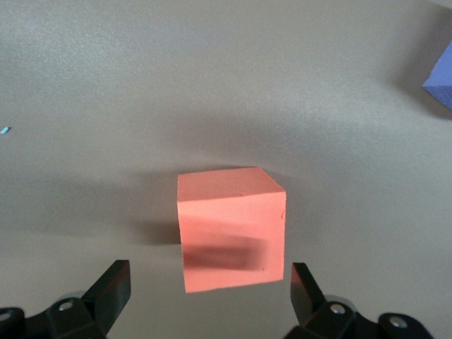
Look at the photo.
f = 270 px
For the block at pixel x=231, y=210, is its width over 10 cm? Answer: No.
